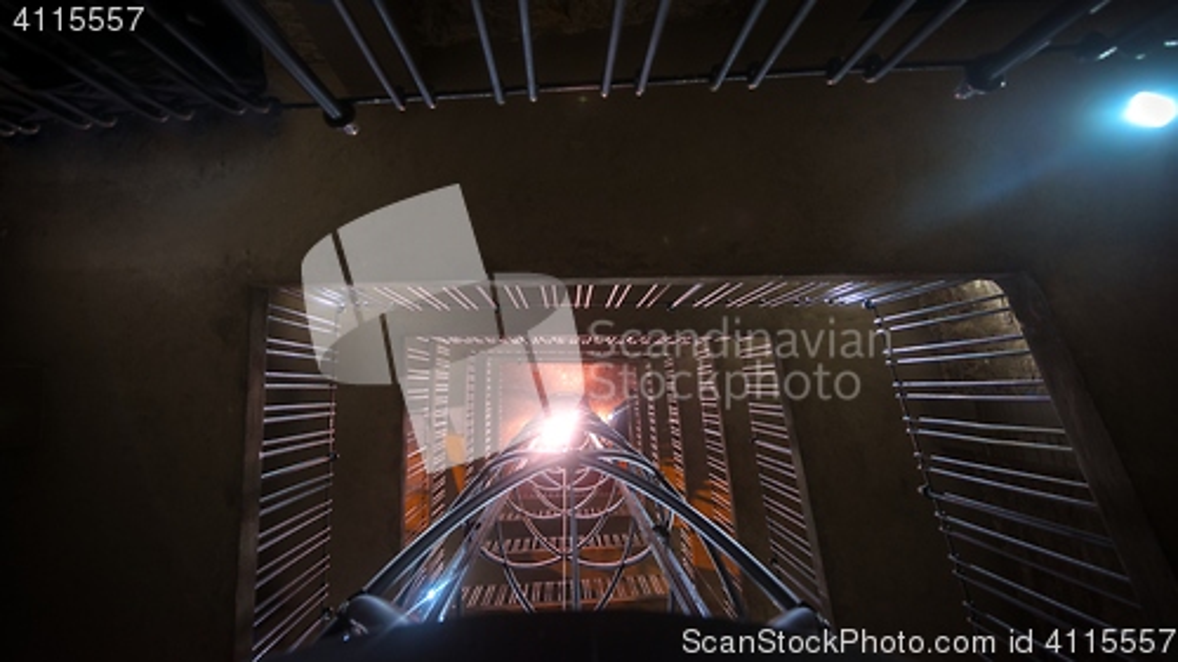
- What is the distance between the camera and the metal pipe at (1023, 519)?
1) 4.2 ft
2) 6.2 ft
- 1
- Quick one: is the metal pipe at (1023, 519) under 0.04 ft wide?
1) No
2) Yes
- 1
